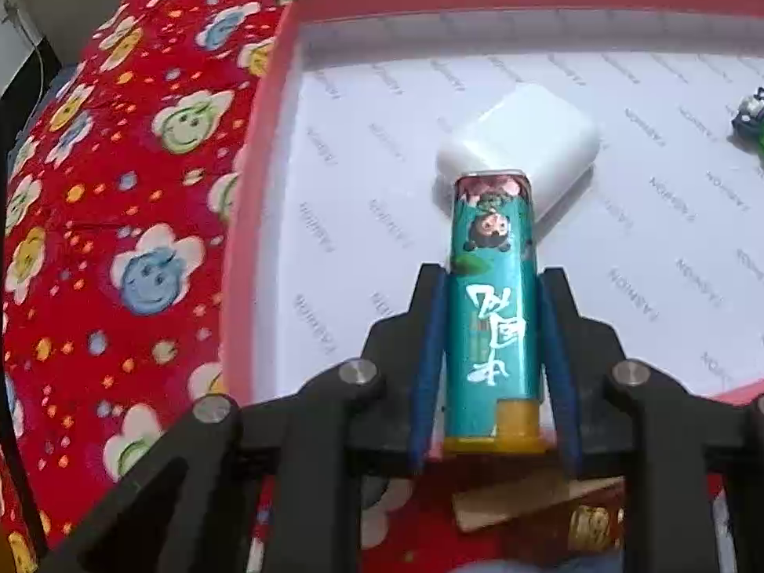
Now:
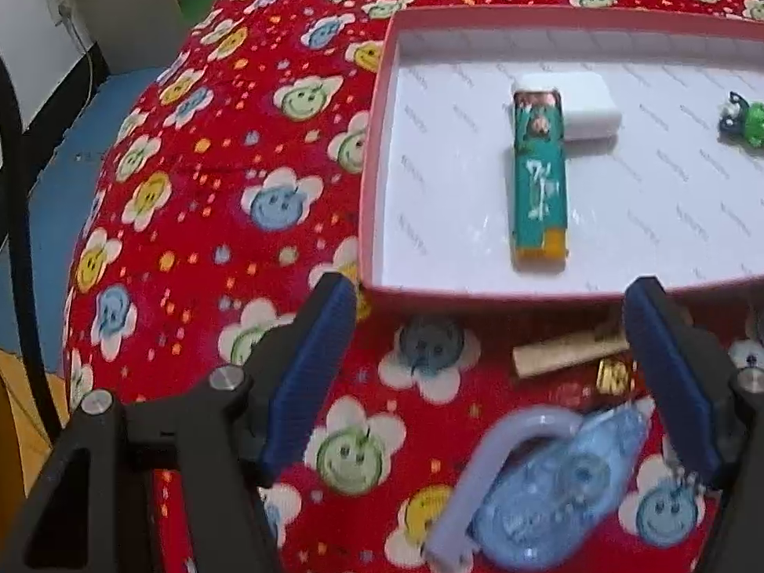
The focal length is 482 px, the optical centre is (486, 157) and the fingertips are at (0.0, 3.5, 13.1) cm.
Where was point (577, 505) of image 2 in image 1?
out of view
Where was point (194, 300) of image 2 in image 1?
[73, 401]
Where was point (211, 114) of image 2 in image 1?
[87, 149]
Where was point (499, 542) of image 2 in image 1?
out of view
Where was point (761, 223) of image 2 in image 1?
out of view
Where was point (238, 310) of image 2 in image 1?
[118, 417]
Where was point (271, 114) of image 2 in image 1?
[149, 148]
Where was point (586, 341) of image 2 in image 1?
[550, 484]
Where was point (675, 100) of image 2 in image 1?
[672, 100]
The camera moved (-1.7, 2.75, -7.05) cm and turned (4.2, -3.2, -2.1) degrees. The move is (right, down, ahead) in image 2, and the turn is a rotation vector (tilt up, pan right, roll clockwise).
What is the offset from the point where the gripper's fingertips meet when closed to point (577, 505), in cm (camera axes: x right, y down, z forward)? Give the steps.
Match in image 1: out of view, so can't triangulate
Estimated depth ≈ 13.6 cm
Right of the camera ≈ 3.2 cm
Down from the camera ≈ 12.4 cm
Offset = (right, down, depth) − fingertips = (3.2, 12.4, 13.6) − (0.0, 3.5, 13.1) = (3.2, 8.9, 0.5) cm
Between the fingers? no
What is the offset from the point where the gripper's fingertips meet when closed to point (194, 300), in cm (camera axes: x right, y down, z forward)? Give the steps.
Match in image 1: (73, 401)
Lens distortion: too large to triangulate
Estimated depth ≈ 18.3 cm
Right of the camera ≈ -13.3 cm
Down from the camera ≈ 6.5 cm
Offset = (right, down, depth) − fingertips = (-13.3, 6.5, 18.3) − (0.0, 3.5, 13.1) = (-13.3, 3.0, 5.2) cm
Between the fingers? no
